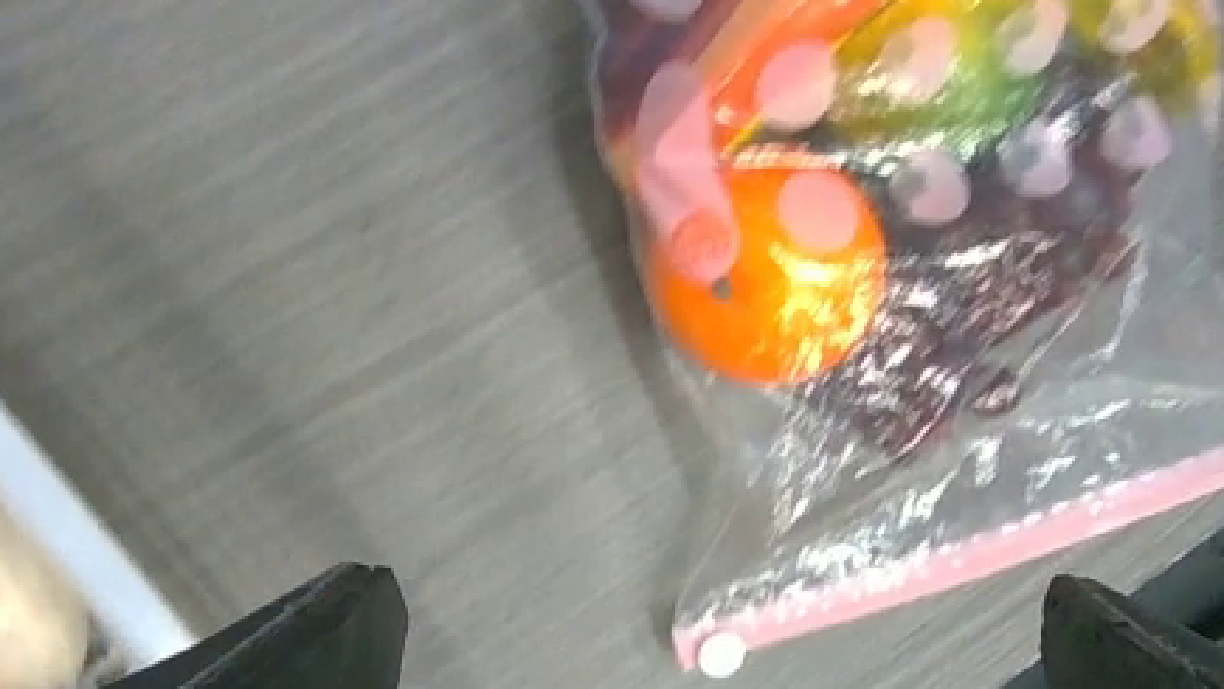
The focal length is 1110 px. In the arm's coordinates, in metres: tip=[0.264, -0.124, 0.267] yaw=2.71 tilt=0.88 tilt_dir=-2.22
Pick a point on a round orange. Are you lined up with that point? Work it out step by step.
Round orange: pixel (766, 277)
Where the gripper would land, going straight down: (540, 485)
Gap right in the picture ≈ 0.060 m
Gap up in the picture ≈ 0.066 m
Picture right, in the arm's axes = (cos(yaw), sin(yaw)) = (cos(2.71), sin(2.71)) = (-0.908, 0.418)
Picture up, in the arm's axes = (-sin(yaw), cos(yaw)) = (-0.418, -0.908)
Move = gap right × picture right + gap up × picture up = 0.060 × (-0.908, 0.418) + 0.066 × (-0.418, -0.908) = (-0.082, -0.035) m
Target = tip + move = (0.264, -0.124) + (-0.082, -0.035) = (0.182, -0.159) m
Distance to move = √((-0.082)² + (-0.035)²) = 0.089 m
Lined up (within 0.02 m)? 0.089 ≥ 0.02, so no
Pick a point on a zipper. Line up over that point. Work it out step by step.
Zipper: pixel (1022, 544)
Where the gripper would land, going straight down: (540, 485)
Gap right in the picture ≈ 0.173 m
Gap up in the picture ≈ -0.022 m
Picture right, in the arm's axes = (cos(yaw), sin(yaw)) = (cos(2.71), sin(2.71)) = (-0.908, 0.418)
Picture up, in the arm's axes = (-sin(yaw), cos(yaw)) = (-0.418, -0.908)
Move = gap right × picture right + gap up × picture up = 0.173 × (-0.908, 0.418) + (-0.022) × (-0.418, -0.908) = (-0.148, 0.092) m
Target = tip + move = (0.264, -0.124) + (-0.148, 0.092) = (0.116, -0.032) m
Distance to move = √((-0.148)² + 0.092²) = 0.174 m
Lined up before moving (within 0.02 m)? 0.174 ≥ 0.02, so no
